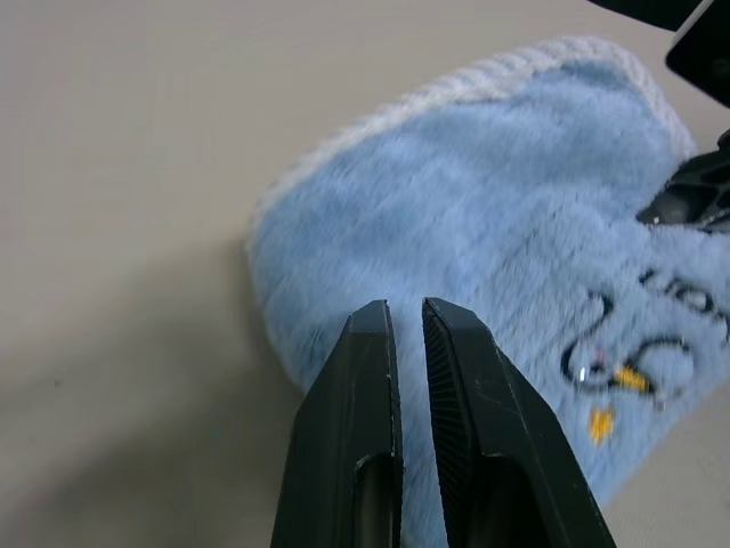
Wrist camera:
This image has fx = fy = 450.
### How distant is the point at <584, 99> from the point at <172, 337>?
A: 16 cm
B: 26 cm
A: 16 cm

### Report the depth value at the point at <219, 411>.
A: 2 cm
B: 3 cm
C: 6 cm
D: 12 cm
D: 12 cm

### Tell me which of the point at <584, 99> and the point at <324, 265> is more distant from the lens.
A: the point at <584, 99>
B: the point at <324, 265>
A: the point at <584, 99>

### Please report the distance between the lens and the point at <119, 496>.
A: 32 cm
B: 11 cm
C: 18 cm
B: 11 cm

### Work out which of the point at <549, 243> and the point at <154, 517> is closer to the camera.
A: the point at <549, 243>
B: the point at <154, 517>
B: the point at <154, 517>

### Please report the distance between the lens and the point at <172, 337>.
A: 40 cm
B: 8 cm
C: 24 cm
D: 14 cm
D: 14 cm

